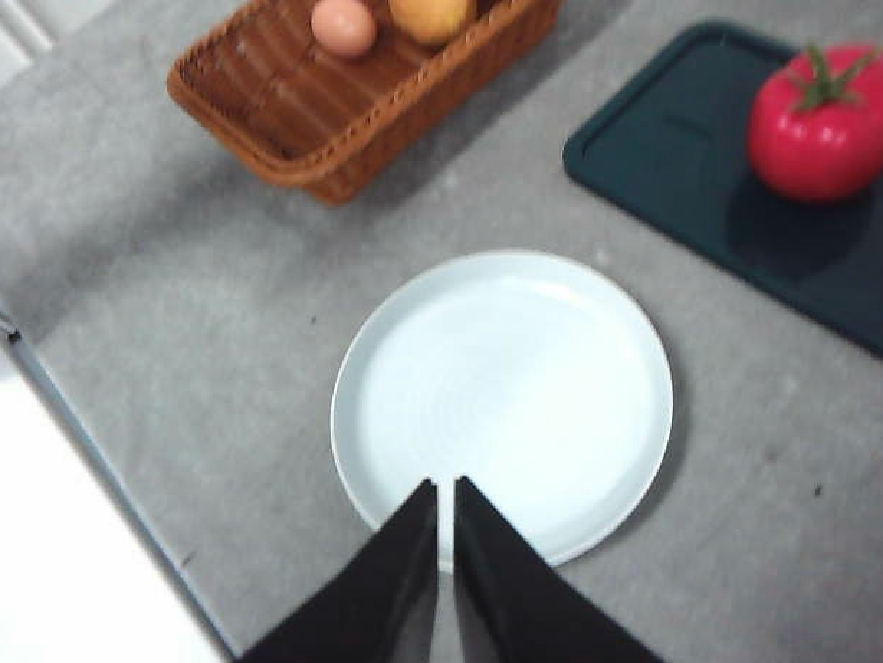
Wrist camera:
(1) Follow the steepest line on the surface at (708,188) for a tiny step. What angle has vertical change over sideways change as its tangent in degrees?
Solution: 1°
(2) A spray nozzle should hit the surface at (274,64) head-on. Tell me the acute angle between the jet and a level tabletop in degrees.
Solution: 11°
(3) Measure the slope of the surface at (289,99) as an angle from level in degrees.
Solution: 3°
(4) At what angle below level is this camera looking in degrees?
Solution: 58°
